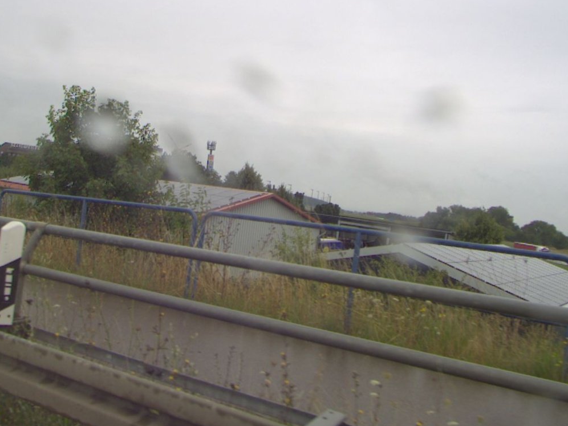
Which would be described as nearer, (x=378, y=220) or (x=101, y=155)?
(x=101, y=155)

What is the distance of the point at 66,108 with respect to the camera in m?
17.0

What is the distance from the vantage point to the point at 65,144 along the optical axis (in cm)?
1685

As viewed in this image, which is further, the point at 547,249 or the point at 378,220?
the point at 378,220

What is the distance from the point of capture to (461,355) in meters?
5.69

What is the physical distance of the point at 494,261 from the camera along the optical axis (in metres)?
6.79

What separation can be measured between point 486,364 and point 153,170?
1354 centimetres

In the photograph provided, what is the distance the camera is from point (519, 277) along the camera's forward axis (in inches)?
259

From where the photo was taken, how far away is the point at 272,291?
6686mm

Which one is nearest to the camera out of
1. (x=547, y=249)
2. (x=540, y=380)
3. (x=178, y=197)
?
(x=540, y=380)

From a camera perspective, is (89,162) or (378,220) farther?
(378,220)

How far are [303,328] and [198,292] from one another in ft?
4.72

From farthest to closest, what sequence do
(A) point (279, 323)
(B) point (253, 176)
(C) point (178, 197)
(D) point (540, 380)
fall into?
(B) point (253, 176)
(C) point (178, 197)
(A) point (279, 323)
(D) point (540, 380)

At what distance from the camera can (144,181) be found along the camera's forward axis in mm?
15889

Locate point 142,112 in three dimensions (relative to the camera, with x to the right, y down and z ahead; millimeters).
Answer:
(-4351, -3000, 16914)

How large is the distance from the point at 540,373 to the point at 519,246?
1126mm

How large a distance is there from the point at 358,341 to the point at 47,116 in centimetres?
1349

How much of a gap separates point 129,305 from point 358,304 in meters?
2.82

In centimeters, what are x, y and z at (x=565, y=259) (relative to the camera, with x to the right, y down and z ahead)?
(250, 41, 554)

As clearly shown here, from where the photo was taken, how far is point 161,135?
18.8 m

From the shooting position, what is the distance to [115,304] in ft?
22.7

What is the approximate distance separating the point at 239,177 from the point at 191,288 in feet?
225

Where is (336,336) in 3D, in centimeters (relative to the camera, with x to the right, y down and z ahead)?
(52, 124, 595)
